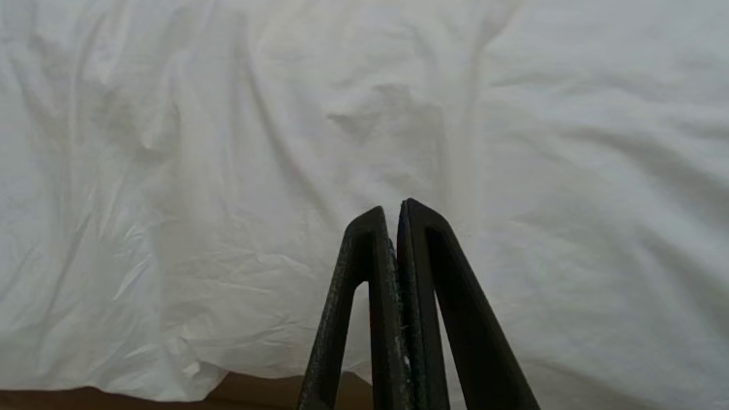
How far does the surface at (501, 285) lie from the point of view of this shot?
Roughly 50.6 centimetres from the viewpoint.
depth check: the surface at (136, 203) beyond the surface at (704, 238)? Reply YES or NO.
YES
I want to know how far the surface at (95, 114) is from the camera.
Depth: 56.0 centimetres.
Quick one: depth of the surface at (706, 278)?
Approximately 48.9 centimetres.
